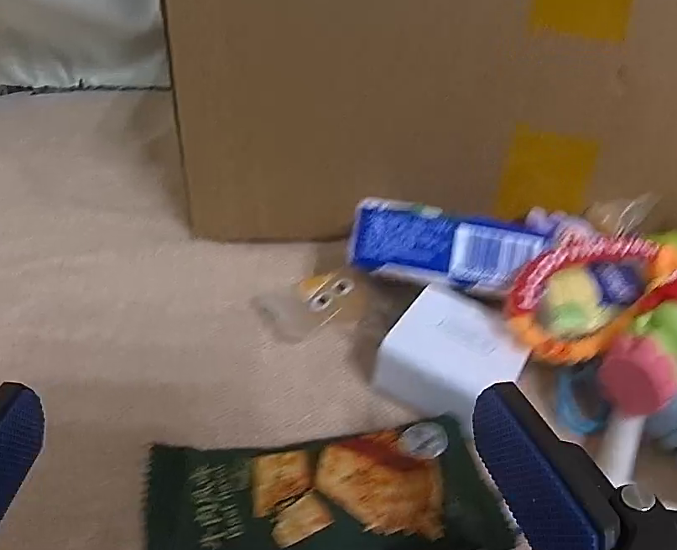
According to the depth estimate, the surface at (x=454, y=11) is 17.3 centimetres from the camera.
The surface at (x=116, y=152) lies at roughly 29.6 centimetres from the camera.
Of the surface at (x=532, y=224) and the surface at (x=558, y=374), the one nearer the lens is the surface at (x=558, y=374).
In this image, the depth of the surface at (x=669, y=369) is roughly 13.8 centimetres.
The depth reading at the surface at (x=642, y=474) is 15.1 centimetres.
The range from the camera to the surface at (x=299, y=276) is 21.9 centimetres.
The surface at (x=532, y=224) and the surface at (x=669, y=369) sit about 10.9 centimetres from each other.
